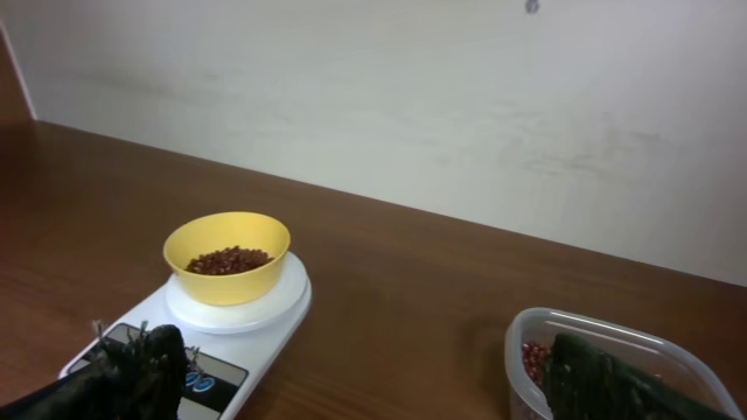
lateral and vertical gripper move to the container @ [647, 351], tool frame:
Right by 24.2 cm; down by 17.9 cm.
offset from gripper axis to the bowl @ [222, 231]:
Left by 17.1 cm; down by 13.1 cm.
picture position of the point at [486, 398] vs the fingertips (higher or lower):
Lower.
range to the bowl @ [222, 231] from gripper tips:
37.6 cm.
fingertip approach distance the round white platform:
20.8 cm.
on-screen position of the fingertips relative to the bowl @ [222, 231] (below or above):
Below.
